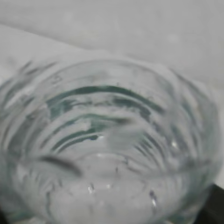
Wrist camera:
From the look of it, the point at (217,209) is 67 millimetres from the camera.
The range from the camera to the point at (213,30) is 404 millimetres.
Of the point at (215,176) and the point at (196,7), the one nearer the lens is the point at (215,176).
Looking through the camera, the point at (223,44) is about 413 millimetres away.
